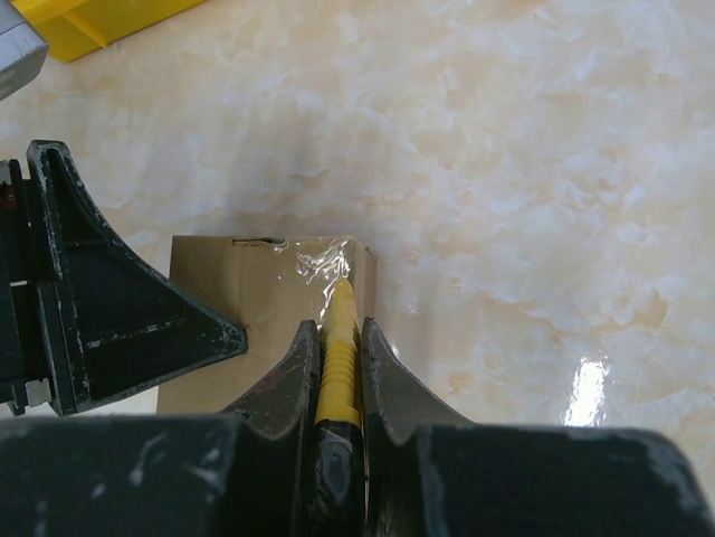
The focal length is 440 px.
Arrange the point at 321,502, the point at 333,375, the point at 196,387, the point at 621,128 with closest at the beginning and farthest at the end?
the point at 321,502 → the point at 333,375 → the point at 196,387 → the point at 621,128

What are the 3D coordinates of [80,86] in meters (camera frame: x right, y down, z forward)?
(-0.215, -0.144, 0.336)

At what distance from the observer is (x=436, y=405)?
0.267 ft

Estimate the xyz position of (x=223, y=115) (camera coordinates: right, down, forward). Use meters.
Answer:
(-0.094, -0.110, 0.307)

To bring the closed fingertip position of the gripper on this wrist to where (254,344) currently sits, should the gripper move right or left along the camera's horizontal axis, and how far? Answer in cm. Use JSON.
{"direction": "left", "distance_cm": 4.8}

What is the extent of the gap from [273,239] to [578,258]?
0.563 ft

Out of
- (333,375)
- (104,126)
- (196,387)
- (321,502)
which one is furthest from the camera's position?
(104,126)

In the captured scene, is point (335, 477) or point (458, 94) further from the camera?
point (458, 94)

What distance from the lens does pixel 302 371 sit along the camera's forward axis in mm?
99

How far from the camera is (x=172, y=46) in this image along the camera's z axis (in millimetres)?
322

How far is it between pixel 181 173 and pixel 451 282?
202 mm

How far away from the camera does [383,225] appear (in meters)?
0.275

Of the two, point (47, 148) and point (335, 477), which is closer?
point (335, 477)

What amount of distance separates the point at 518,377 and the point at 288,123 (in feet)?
0.713

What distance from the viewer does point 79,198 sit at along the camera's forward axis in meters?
0.165

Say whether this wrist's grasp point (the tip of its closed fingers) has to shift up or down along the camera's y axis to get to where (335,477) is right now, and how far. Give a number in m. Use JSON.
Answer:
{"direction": "down", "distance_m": 0.018}

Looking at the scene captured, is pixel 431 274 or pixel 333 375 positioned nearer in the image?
pixel 333 375

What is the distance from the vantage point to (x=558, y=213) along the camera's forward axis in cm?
25.4

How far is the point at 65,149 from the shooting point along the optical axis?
0.526 ft

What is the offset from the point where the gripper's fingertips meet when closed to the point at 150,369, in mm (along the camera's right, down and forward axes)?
(-84, 21, 36)

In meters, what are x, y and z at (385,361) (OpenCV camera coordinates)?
(0.007, 0.022, 0.106)

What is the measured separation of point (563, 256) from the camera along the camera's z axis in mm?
251

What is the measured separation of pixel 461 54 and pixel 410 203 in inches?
3.98

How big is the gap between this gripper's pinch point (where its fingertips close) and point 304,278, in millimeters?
73

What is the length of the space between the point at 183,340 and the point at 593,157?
24.4 cm

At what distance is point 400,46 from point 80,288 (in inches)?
9.30

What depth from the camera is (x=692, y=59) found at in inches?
9.77
